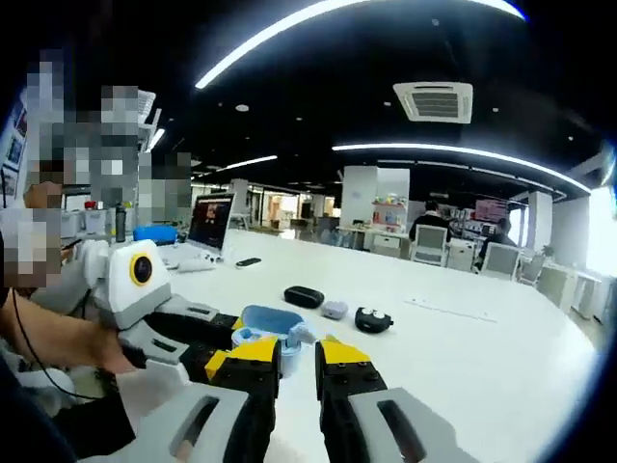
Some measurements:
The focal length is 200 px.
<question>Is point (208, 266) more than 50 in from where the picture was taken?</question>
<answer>No.</answer>
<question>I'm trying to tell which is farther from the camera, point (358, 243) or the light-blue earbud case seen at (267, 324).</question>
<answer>Point (358, 243).</answer>
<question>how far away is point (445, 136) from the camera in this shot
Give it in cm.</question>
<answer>243.1 cm.</answer>
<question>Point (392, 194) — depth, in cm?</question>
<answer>373.2 cm.</answer>
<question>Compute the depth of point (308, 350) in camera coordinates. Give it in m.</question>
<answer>0.277 m.</answer>
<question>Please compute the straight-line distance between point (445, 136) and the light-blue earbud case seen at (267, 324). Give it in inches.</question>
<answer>152.4 in.</answer>
